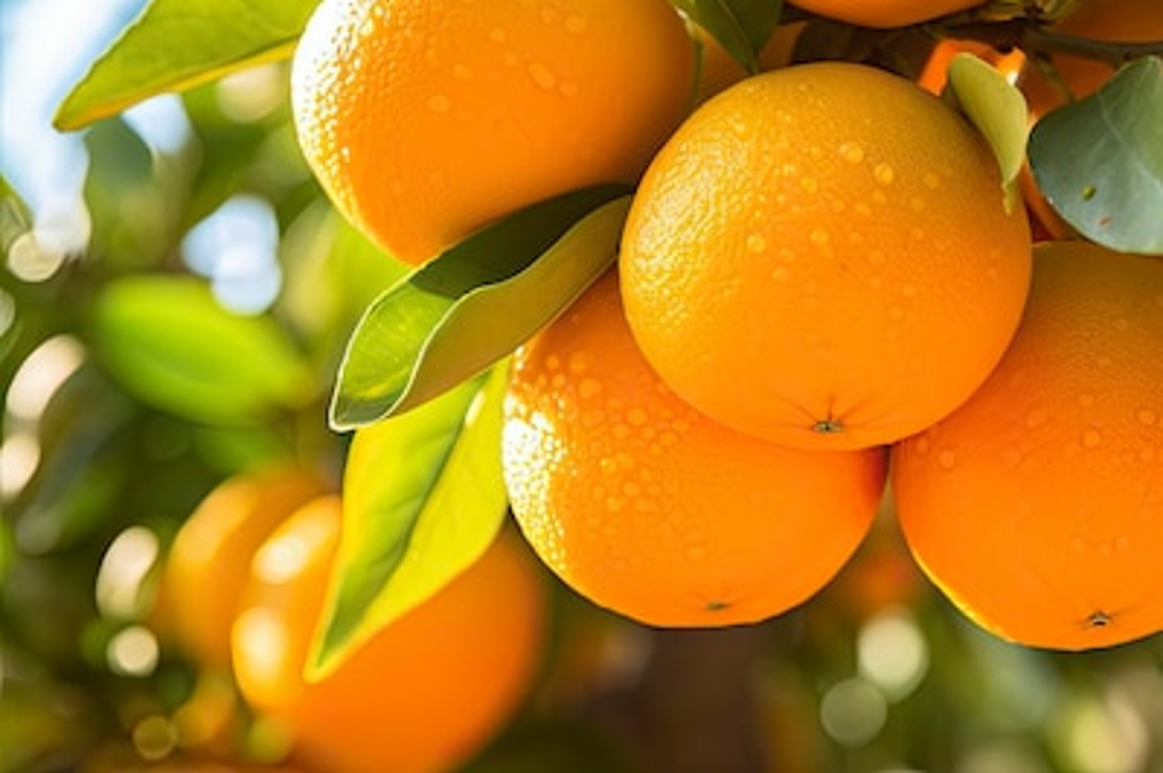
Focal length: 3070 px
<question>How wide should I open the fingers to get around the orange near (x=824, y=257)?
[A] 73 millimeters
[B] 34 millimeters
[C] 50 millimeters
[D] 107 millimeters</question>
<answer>A</answer>
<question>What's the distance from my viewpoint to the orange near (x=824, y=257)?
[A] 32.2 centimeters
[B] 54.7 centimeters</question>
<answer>B</answer>
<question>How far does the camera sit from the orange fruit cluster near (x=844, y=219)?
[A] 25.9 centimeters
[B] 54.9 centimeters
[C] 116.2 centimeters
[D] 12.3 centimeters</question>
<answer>B</answer>
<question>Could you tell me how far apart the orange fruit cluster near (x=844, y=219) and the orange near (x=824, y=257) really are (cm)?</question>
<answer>0.8 centimeters</answer>
